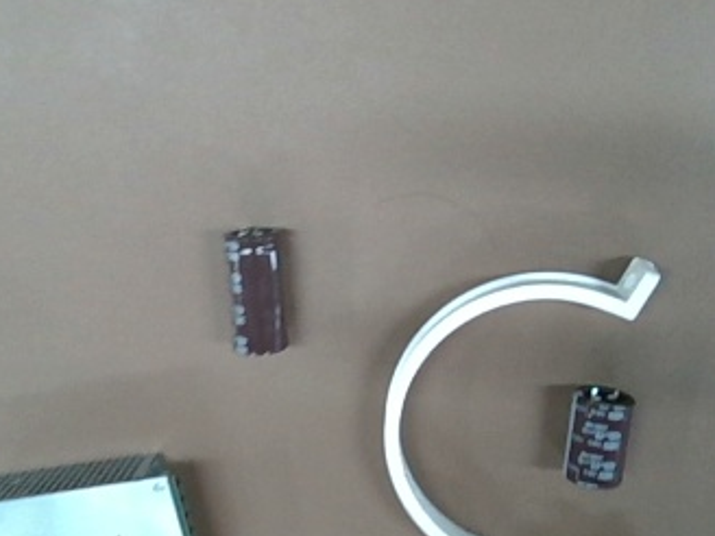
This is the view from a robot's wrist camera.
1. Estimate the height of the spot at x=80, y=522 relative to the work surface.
3.7 cm
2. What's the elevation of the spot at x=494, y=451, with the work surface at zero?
0.0 cm
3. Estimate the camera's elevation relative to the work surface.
43.3 cm
